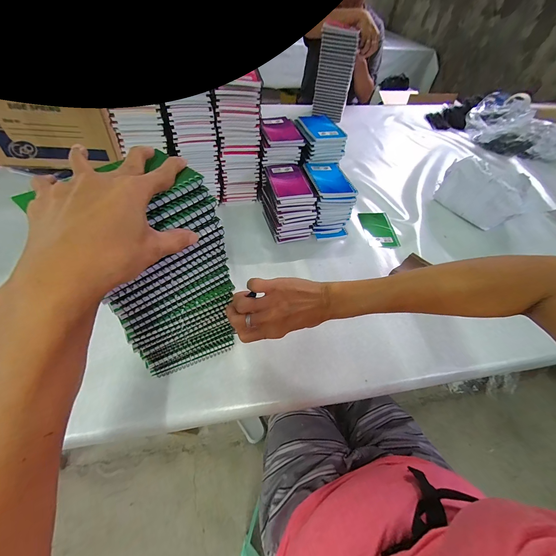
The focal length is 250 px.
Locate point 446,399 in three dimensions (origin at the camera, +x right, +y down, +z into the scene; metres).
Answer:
(0.813, 0.584, 1.193)

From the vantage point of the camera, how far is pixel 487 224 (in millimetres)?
663

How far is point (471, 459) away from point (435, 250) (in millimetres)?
1094

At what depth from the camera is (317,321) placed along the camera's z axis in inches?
12.21

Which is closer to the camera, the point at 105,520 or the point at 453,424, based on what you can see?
the point at 105,520

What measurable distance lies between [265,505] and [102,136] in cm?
87.1

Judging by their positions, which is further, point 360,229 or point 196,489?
point 196,489

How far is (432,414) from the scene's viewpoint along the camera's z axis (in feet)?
3.817

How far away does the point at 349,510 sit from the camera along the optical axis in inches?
12.91

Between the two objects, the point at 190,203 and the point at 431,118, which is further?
the point at 431,118

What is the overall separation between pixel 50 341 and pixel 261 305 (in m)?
0.193

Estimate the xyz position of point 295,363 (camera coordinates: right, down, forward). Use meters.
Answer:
(0.029, 0.143, 0.413)

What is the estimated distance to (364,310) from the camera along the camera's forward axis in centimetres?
30.8

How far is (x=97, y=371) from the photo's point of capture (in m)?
0.386

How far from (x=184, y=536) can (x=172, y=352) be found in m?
0.959

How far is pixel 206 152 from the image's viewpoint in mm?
567

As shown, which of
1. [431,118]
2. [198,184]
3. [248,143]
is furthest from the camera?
[431,118]

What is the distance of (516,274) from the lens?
258 mm

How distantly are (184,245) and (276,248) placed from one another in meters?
0.368

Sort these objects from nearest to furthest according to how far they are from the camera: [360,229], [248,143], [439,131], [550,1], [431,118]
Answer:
[248,143] < [360,229] < [439,131] < [431,118] < [550,1]

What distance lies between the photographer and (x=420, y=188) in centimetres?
80.9

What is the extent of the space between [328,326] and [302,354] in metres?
0.072

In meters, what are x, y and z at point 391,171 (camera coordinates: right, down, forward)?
(0.397, -0.373, 0.868)
